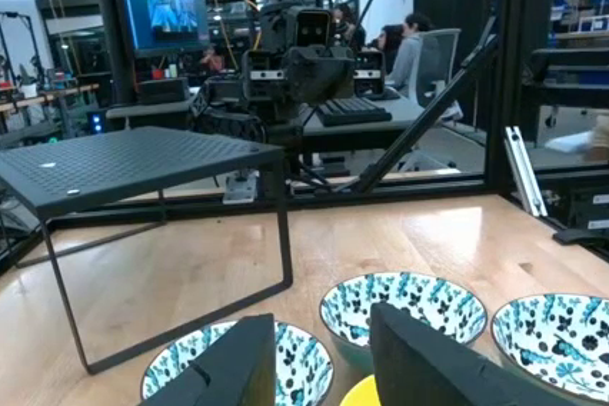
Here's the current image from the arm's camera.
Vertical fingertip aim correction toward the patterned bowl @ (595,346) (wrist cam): down
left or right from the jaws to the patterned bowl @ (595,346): right
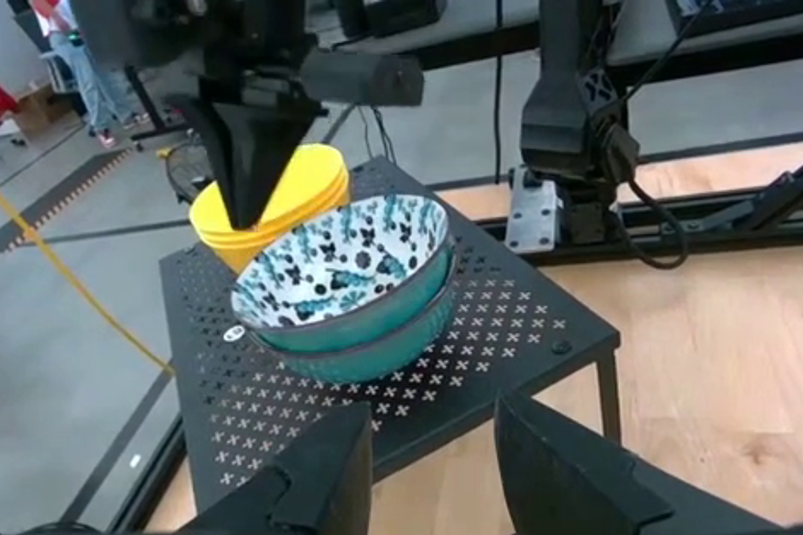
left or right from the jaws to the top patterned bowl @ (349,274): left
